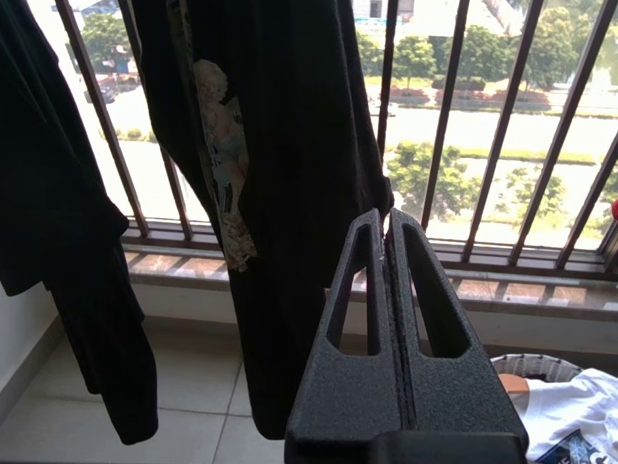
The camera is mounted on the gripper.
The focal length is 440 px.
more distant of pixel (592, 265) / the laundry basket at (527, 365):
Pixel (592, 265)
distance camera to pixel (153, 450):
1210 millimeters
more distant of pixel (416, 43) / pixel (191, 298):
Pixel (191, 298)
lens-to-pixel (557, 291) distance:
1183 millimeters
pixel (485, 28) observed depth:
860 millimeters
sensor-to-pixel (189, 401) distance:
1306 millimeters
